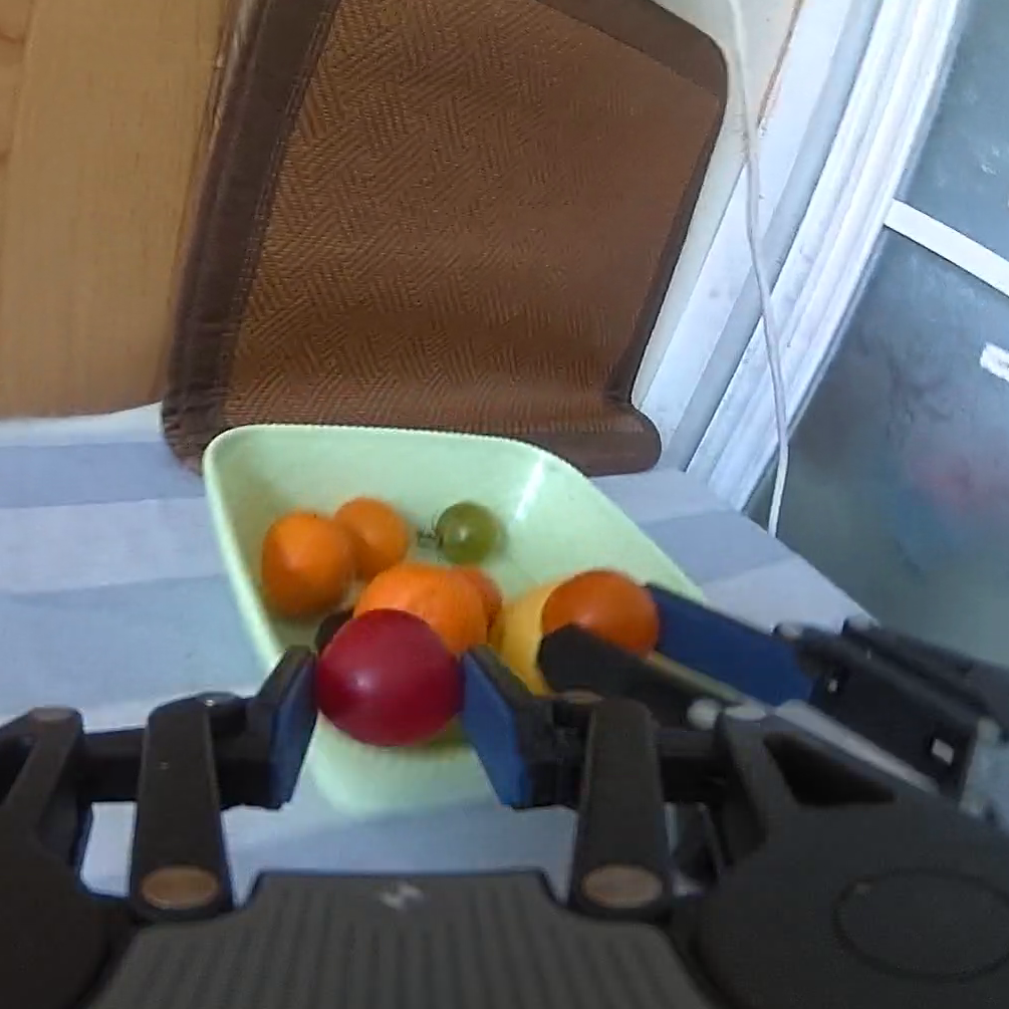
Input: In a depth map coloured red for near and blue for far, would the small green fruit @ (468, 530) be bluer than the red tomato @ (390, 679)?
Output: Yes
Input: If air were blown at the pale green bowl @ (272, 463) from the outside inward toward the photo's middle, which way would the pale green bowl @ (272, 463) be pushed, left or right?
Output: Right
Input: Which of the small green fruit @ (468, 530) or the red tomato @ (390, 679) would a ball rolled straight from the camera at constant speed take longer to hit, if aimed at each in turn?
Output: The small green fruit
